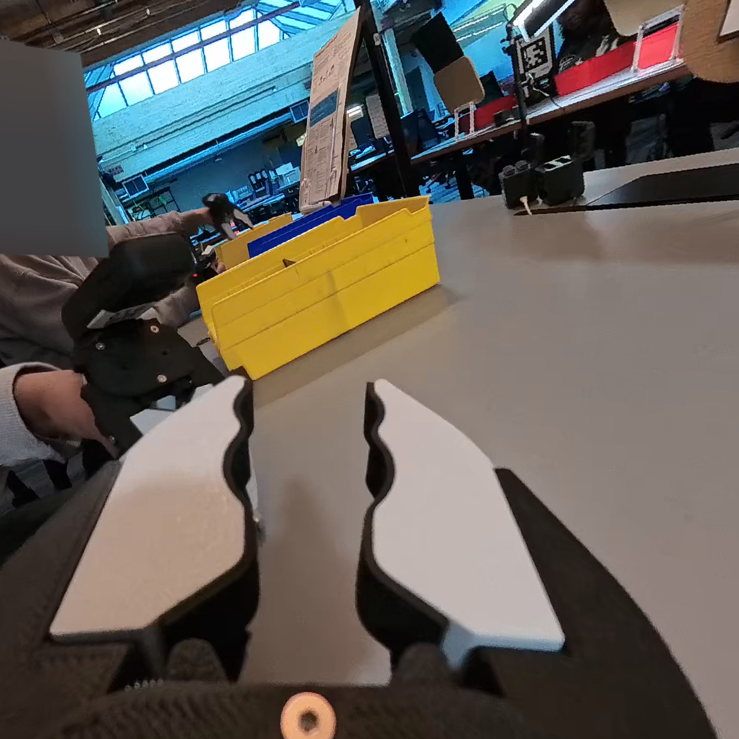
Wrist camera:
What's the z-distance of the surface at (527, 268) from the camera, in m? around 0.542 m
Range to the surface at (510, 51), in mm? around 2223 mm
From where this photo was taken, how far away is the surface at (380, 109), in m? around 3.935 m
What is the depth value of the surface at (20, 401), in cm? around 30.1 cm
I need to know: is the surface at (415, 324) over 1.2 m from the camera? no
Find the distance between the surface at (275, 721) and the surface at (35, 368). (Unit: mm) around 372 mm
